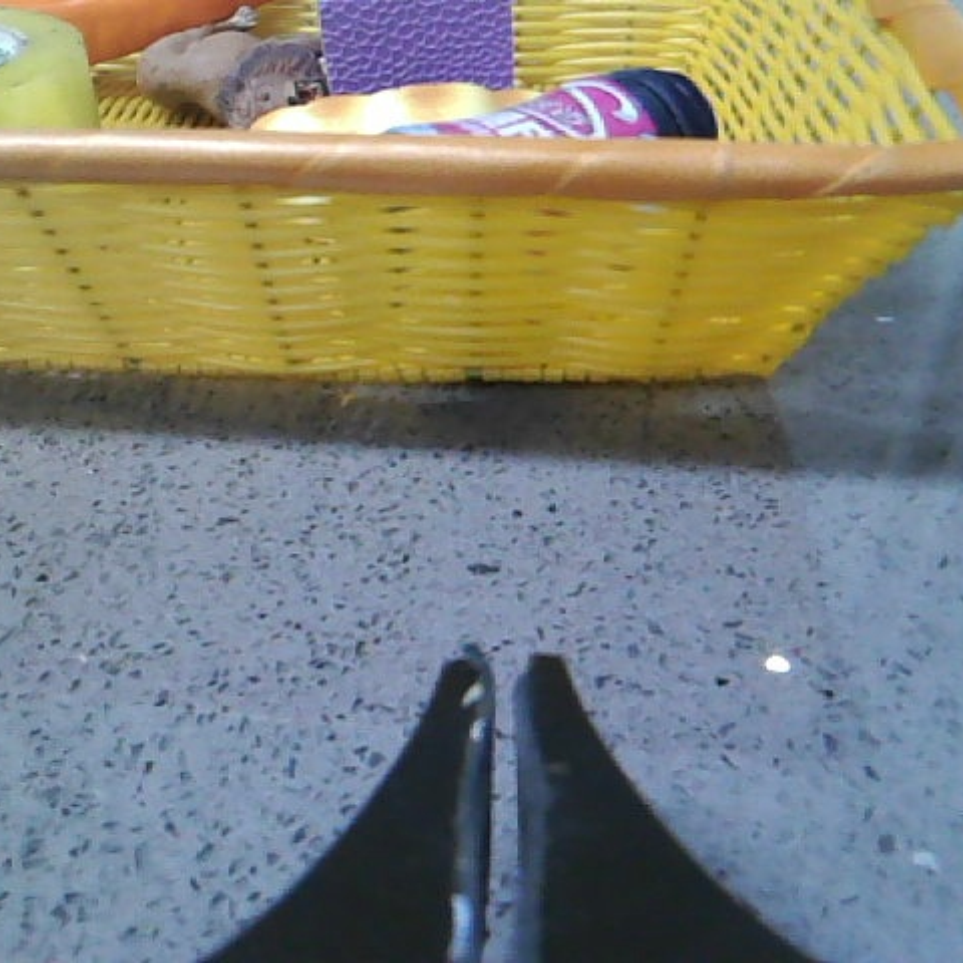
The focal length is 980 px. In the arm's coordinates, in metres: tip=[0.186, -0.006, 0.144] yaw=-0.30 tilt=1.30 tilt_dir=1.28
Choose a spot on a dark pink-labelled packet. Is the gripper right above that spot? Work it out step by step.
Dark pink-labelled packet: at (586, 105)
Going straight down, the gripper lands at: (509, 904)
Offset right in the picture ≈ 0.026 m
Offset up in the picture ≈ 0.161 m
Picture right, in the arm's axes = (cos(yaw), sin(yaw)) = (cos(-0.30), sin(-0.30)) = (0.955, -0.296)
Picture up, in the arm's axes = (-sin(yaw), cos(yaw)) = (0.296, 0.955)
Move = offset right · picture right + offset up · picture up = 0.026 · (0.955, -0.296) + 0.161 · (0.296, 0.955) = (0.072, 0.146) m
Target = tip + move = (0.186, -0.006) + (0.072, 0.146) = (0.258, 0.140) m
Length of the move = √(0.072² + 0.146²) = 0.163 m
Lined up (within 0.02 m)? 0.163 ≥ 0.02, so no
